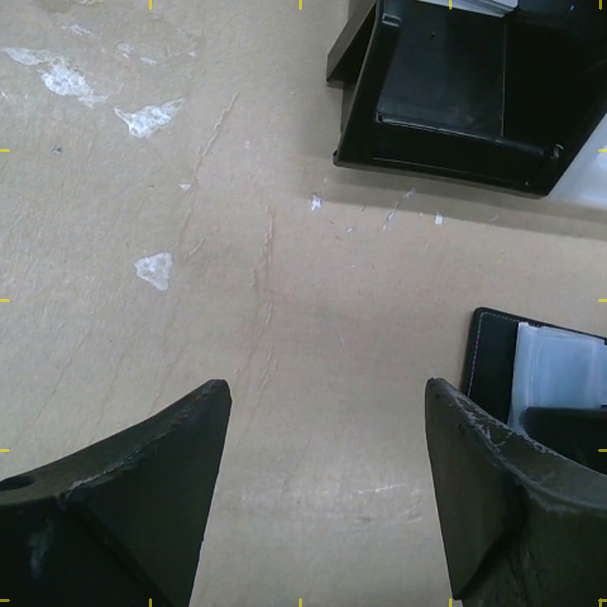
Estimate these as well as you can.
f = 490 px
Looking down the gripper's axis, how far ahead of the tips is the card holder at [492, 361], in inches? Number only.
3.3
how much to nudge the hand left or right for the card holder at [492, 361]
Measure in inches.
3.5 to the right
